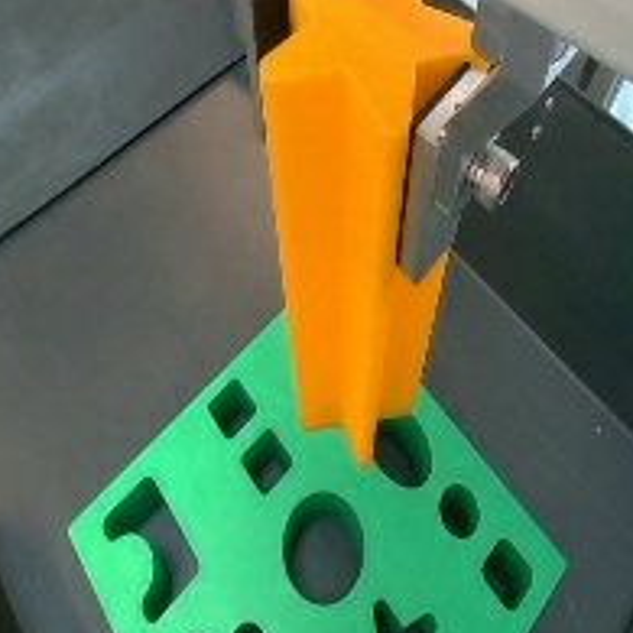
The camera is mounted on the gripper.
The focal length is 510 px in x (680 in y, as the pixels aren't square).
[request] I'd like the distance from the camera to the point at (310, 219).
Options: 28.7 cm | 13.9 cm | 20.0 cm
[reply] 13.9 cm
[request] What's the 3D distance the point at (358, 589) to the point at (163, 137)?
Options: 22.9 cm | 39.4 cm | 67.9 cm
[reply] 39.4 cm
[request] What's the spatial distance between the point at (310, 219) and the point at (537, 167)?
Options: 245.7 cm | 29.4 cm | 121.0 cm | 59.6 cm
[reply] 29.4 cm
[request] Of the two, the point at (537, 167) and the point at (163, 137), which is closest to the camera?
Options: the point at (163, 137) | the point at (537, 167)
[reply] the point at (537, 167)
[request] I want to know how far the point at (576, 615) is from the camera.
Options: 22.3 cm | 36.4 cm
[reply] 36.4 cm
[request] Where along the depth axis is the point at (358, 589), counting from the camera?
Options: 7.6 cm | 32.4 cm | 15.7 cm | 66.9 cm
[reply] 32.4 cm
